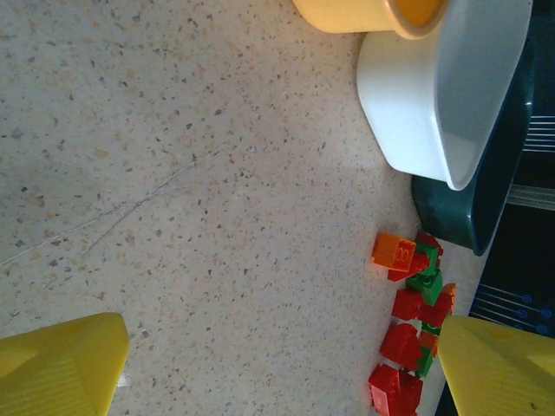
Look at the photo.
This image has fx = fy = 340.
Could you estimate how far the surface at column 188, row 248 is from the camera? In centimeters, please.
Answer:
17.7
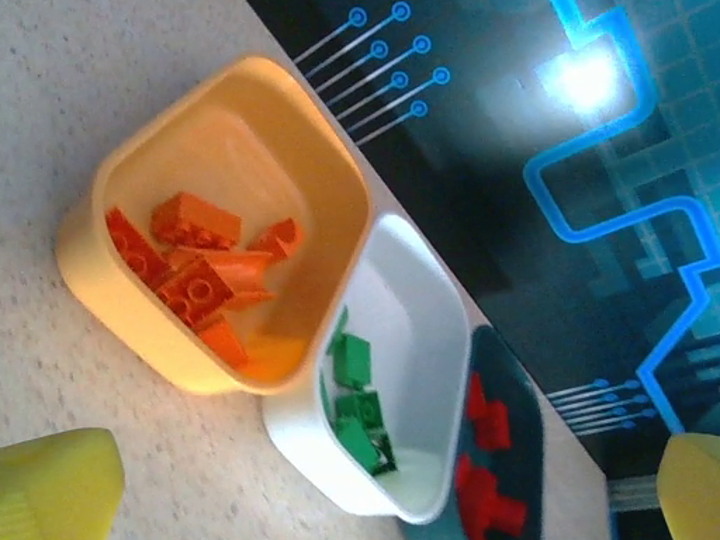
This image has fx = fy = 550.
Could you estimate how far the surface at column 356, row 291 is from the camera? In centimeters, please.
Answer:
51.3
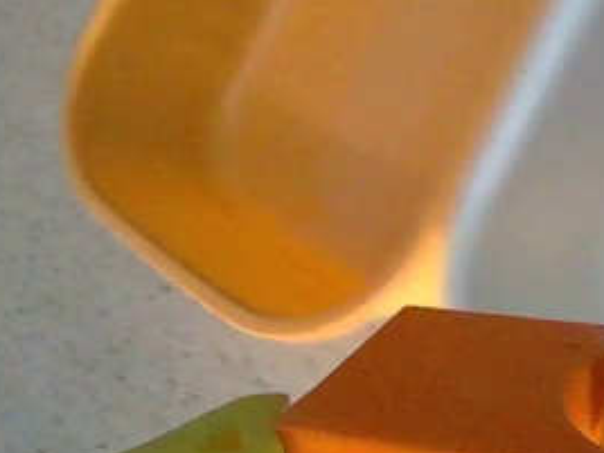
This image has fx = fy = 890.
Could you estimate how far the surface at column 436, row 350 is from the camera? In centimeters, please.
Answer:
9.4
